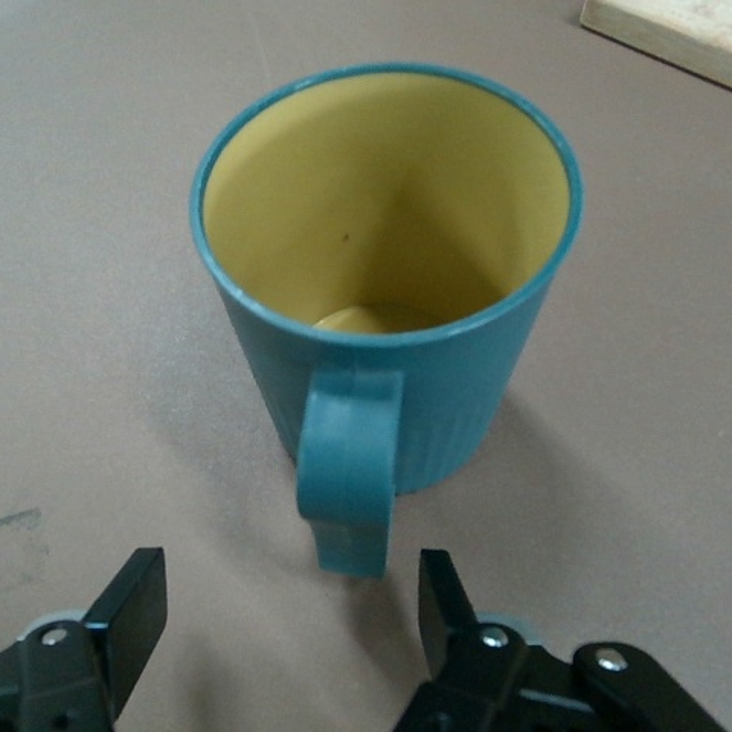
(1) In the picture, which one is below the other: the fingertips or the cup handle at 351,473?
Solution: The fingertips
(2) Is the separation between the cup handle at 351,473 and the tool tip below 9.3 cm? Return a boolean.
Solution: True
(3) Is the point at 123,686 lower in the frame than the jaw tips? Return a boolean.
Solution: True
